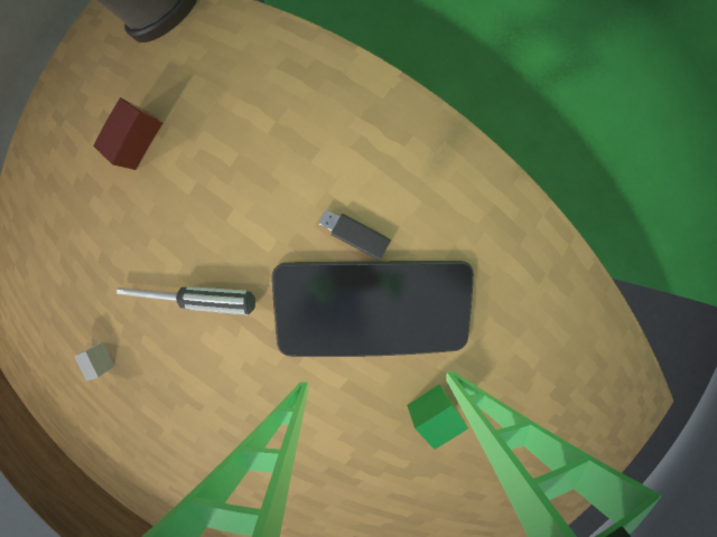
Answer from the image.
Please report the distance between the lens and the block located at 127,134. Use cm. About 16.2 cm
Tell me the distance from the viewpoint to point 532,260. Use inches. About 8.9 in
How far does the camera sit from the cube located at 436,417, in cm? About 20.5 cm
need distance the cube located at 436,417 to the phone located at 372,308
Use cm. About 10.5 cm
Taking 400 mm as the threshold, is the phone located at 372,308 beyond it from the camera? No
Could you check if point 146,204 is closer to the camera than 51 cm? Yes
